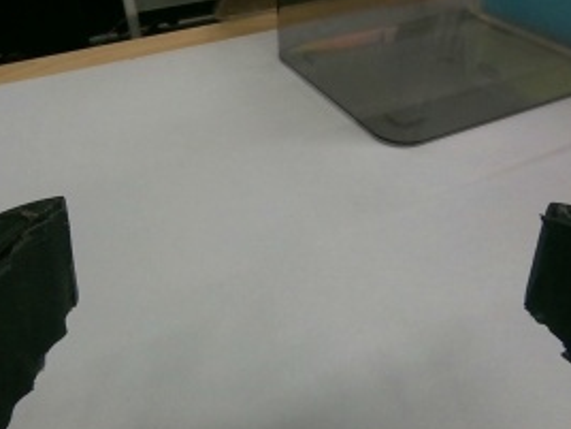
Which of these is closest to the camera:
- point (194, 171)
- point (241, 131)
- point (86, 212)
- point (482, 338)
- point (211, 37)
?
point (482, 338)

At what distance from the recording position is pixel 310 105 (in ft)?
1.031

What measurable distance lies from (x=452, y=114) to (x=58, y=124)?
0.252 m

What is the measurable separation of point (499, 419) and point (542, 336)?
0.042 metres

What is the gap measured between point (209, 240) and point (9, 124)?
186 mm

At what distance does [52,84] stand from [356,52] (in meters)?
0.235

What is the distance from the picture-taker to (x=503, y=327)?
186 mm

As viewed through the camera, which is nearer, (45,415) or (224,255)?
(45,415)

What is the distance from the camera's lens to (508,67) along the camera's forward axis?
0.271 meters

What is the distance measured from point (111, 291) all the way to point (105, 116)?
156 mm

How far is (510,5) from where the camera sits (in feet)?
0.791

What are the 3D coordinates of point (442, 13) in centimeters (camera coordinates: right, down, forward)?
(7.5, -9.7, 22.4)

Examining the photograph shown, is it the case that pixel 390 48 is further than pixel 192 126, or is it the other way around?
pixel 192 126

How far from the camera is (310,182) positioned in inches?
9.97

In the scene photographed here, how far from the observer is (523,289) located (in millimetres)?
200

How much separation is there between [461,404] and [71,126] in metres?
0.272

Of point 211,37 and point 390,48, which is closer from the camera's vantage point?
point 390,48

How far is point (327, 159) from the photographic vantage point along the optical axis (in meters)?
0.270

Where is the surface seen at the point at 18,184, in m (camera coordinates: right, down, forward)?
(-0.153, -0.017, 0.254)

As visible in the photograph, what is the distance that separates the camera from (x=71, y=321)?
187 mm

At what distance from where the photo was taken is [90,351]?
0.581 feet

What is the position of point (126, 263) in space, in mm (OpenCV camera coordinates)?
(-73, 23, 210)

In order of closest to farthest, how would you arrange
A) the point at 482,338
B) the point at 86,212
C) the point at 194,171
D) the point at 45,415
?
the point at 45,415, the point at 482,338, the point at 86,212, the point at 194,171
